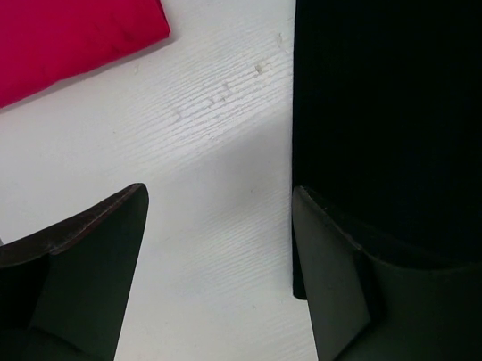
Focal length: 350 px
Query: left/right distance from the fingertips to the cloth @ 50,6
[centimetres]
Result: That's 13 cm left.
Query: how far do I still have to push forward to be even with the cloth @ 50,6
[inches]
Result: 7 in more.
